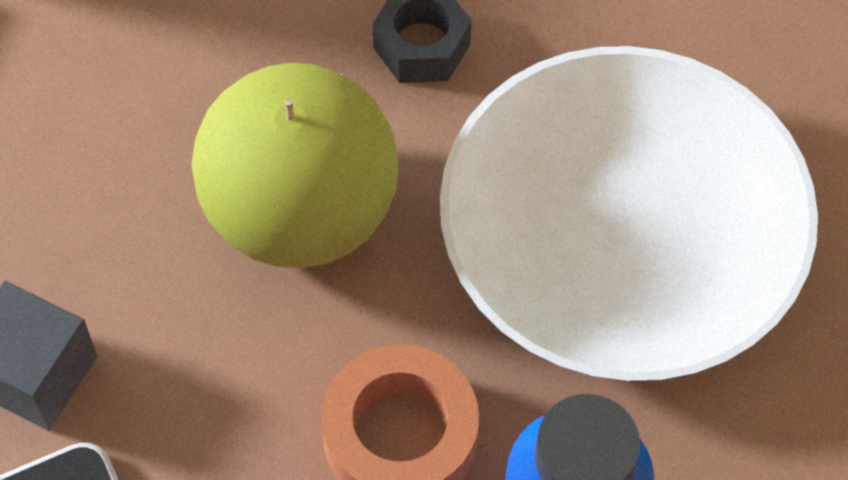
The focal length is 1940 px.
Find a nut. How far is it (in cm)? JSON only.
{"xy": [426, 57], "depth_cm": 71.5}
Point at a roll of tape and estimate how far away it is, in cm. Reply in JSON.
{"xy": [400, 378], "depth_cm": 66.0}
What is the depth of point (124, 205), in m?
0.70
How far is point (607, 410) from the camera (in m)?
0.57
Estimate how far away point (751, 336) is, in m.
0.65
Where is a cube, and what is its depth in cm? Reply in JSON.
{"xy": [40, 355], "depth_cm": 64.4}
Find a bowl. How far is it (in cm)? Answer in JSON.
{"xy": [628, 213], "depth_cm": 70.0}
